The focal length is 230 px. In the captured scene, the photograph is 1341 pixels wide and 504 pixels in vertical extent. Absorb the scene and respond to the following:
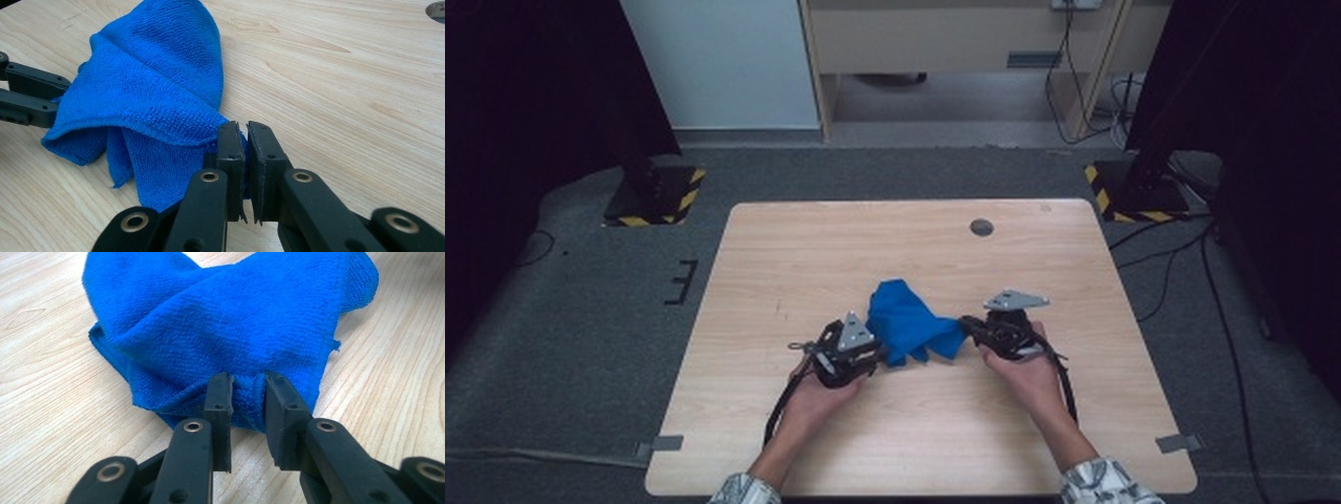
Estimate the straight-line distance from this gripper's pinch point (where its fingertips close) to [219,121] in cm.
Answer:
1.4

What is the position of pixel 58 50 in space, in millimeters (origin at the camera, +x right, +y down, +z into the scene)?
(-194, -89, 268)

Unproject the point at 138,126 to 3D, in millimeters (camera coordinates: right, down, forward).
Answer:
(-35, 0, 96)

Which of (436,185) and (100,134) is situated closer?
(436,185)

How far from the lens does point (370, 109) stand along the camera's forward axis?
0.166 metres

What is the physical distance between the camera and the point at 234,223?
0.130 m

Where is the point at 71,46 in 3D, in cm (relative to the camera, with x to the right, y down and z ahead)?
(-18.0, -9.4, 27.0)

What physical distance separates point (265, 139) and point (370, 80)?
0.145 m

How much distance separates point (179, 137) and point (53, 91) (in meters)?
0.126

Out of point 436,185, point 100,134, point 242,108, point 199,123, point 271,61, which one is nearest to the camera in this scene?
point 199,123

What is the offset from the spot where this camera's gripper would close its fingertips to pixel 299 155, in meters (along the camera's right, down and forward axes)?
(0.043, 0.013, 0.039)

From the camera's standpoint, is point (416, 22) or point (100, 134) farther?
point (416, 22)

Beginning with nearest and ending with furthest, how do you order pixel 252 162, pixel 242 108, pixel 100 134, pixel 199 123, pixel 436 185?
pixel 252 162
pixel 199 123
pixel 436 185
pixel 100 134
pixel 242 108

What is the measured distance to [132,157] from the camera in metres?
0.128

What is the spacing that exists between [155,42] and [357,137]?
157 millimetres

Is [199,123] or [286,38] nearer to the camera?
[199,123]

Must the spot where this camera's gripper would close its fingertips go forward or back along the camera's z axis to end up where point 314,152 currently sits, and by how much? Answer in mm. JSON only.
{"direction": "forward", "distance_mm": 39}

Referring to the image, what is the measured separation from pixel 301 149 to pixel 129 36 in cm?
14.3

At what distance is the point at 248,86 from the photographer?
0.637 ft

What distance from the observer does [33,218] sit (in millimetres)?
146

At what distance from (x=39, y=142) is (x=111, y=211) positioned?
0.324 feet

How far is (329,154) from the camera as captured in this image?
5.86 inches

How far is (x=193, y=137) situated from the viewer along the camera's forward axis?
4.31 inches

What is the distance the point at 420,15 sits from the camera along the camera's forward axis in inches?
8.83

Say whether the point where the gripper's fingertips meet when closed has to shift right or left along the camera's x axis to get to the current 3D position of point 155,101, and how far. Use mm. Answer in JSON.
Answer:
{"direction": "left", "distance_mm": 40}

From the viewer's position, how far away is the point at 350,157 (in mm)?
146

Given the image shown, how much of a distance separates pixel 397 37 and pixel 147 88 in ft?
0.756
